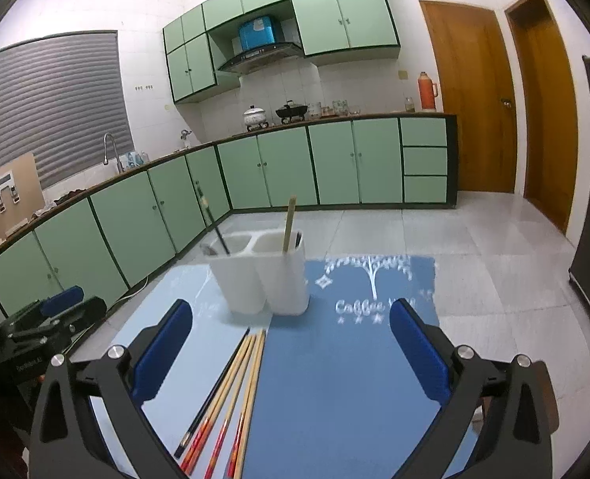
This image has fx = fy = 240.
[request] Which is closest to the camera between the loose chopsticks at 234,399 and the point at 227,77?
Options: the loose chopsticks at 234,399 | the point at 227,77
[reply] the loose chopsticks at 234,399
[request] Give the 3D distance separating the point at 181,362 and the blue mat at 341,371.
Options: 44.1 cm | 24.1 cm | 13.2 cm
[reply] 24.1 cm
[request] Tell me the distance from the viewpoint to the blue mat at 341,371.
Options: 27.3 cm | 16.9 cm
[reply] 27.3 cm
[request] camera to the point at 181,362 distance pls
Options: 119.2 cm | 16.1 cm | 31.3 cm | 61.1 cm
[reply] 31.3 cm
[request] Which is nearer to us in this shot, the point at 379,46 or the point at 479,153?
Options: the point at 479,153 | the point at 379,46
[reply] the point at 379,46
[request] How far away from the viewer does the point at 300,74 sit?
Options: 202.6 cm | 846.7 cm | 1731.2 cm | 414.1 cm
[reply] 202.6 cm
